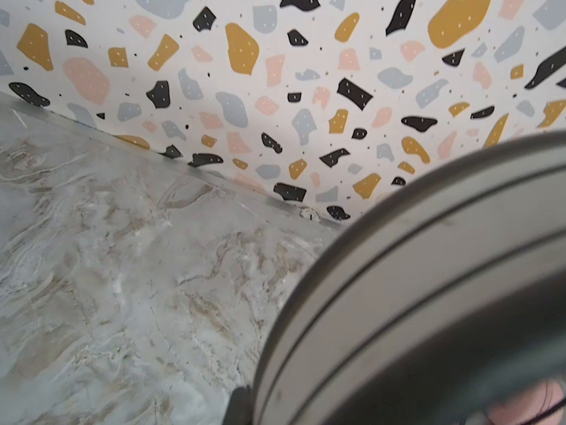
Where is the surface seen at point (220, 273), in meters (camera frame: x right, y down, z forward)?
(-0.081, 0.073, 0.468)

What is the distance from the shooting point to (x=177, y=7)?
1.337 ft

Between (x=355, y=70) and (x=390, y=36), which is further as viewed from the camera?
(x=355, y=70)

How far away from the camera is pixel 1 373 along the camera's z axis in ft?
1.011

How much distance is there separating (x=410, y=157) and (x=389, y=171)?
0.038 m

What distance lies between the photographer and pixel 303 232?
585 millimetres

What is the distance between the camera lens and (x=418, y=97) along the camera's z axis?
0.499 m

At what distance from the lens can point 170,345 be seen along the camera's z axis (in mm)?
390

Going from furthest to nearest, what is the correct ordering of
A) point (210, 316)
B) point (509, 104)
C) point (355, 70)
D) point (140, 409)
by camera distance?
point (509, 104), point (355, 70), point (210, 316), point (140, 409)

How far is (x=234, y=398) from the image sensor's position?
89 millimetres

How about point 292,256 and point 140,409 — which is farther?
point 292,256

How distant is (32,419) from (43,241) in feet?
0.532

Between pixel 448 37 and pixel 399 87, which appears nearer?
pixel 448 37

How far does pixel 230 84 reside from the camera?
1.567 ft

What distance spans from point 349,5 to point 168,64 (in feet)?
0.756

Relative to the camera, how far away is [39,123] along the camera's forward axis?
46.0cm

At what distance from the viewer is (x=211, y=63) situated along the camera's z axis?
45.7 cm

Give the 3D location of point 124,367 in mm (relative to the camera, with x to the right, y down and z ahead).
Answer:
(-156, 143, 357)

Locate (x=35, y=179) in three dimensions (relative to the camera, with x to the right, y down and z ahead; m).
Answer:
(-0.291, -0.036, 0.417)

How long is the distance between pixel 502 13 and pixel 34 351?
59.0 centimetres

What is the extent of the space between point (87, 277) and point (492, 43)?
53.4 cm

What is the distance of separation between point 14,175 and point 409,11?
1.592ft

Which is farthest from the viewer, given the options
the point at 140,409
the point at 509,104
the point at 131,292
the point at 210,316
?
the point at 509,104
